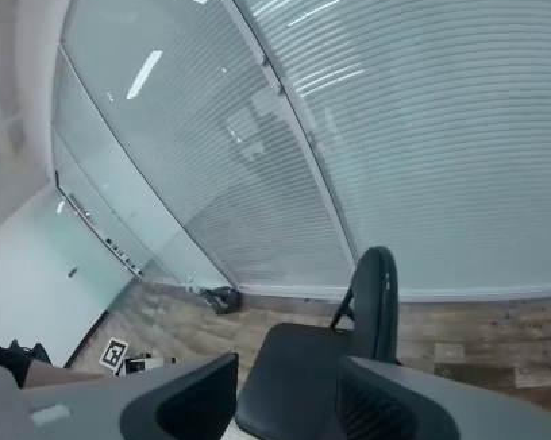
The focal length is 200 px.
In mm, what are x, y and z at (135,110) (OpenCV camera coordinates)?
(-730, -601, 938)

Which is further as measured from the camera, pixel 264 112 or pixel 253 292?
pixel 253 292

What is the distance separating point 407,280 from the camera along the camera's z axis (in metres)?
0.854

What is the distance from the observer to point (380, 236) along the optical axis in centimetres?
80.1

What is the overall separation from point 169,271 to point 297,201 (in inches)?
73.02

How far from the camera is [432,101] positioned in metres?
0.461

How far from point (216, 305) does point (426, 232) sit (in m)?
1.499

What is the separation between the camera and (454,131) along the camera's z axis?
0.469m

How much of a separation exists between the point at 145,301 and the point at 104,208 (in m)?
1.384

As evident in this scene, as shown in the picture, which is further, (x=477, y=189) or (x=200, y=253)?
(x=200, y=253)

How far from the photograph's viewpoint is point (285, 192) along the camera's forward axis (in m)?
0.897

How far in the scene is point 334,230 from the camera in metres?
0.897

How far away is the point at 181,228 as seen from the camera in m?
1.420

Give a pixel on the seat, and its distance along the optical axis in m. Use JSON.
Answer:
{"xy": [295, 402], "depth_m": 0.442}

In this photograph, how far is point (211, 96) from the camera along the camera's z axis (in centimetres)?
75.6

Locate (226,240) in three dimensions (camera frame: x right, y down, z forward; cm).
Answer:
(-32.0, 13.0, 130.5)

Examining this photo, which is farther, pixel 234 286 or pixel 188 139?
pixel 234 286

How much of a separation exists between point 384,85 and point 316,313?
1142 millimetres
